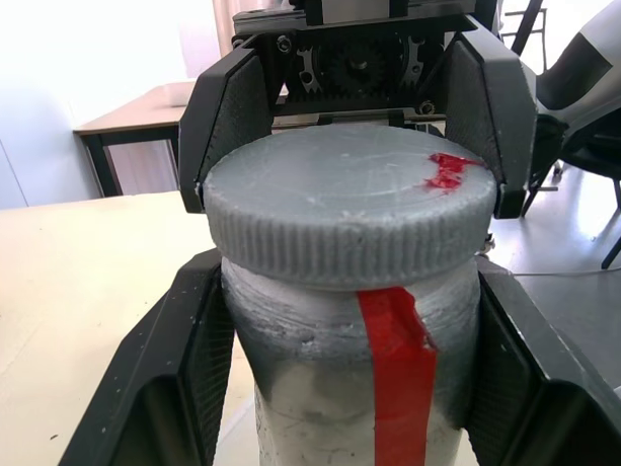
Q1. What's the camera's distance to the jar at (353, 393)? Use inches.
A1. 2.5in.

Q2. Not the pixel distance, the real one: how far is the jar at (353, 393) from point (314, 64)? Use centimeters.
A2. 10.3cm.

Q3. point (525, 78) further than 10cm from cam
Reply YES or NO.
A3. NO.

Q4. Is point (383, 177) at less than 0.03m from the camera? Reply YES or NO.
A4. NO.

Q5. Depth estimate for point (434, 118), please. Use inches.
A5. 5.1in.

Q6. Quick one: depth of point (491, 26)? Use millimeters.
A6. 123mm.

